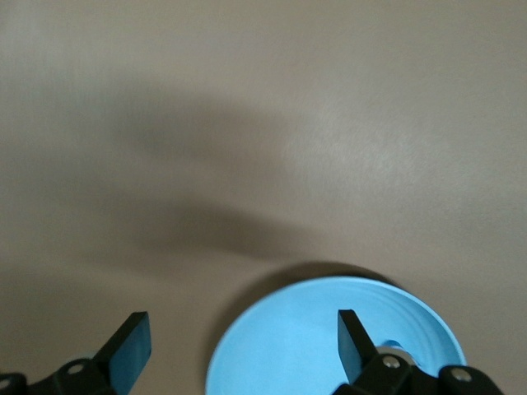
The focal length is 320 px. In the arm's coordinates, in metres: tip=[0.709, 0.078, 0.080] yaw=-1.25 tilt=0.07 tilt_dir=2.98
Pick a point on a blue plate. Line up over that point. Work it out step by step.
Blue plate: pixel (329, 346)
Where the gripper would land: (253, 257)
Offset right in the image ~ 0.060 m
Offset up in the image ~ -0.075 m
Image right, in the arm's axes = (cos(yaw), sin(yaw)) = (cos(-1.25), sin(-1.25)) = (0.315, -0.949)
Image up, in the arm's axes = (-sin(yaw), cos(yaw)) = (0.949, 0.315)
Move = offset right * image right + offset up * image up = 0.060 * (0.315, -0.949) + (-0.075) * (0.949, 0.315) = (-0.052, -0.081) m
New position = tip + move = (0.709, 0.078) + (-0.052, -0.081) = (0.657, -0.003) m
Length of the move = sqrt((-0.052)**2 + (-0.081)**2) = 0.096 m
Lined up before the move (within 0.02 m)? 0.096 >= 0.02, so no
